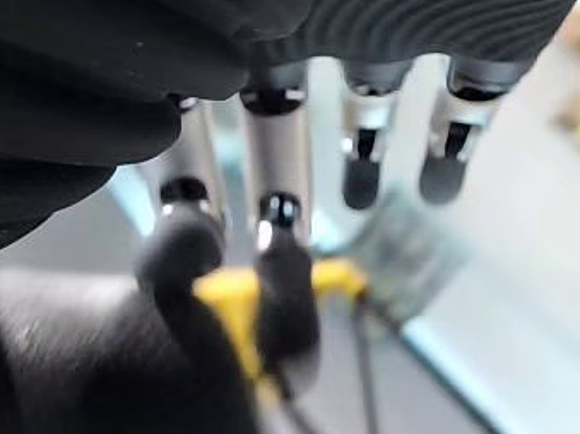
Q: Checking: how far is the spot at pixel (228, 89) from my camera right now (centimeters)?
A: 7.6 cm
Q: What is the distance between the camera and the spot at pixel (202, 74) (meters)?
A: 0.070 m
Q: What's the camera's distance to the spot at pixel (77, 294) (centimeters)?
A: 10.9 cm
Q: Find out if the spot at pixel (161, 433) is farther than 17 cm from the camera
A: no
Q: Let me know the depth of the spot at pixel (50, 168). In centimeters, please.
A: 6.9 cm
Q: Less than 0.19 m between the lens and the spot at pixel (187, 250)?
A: yes
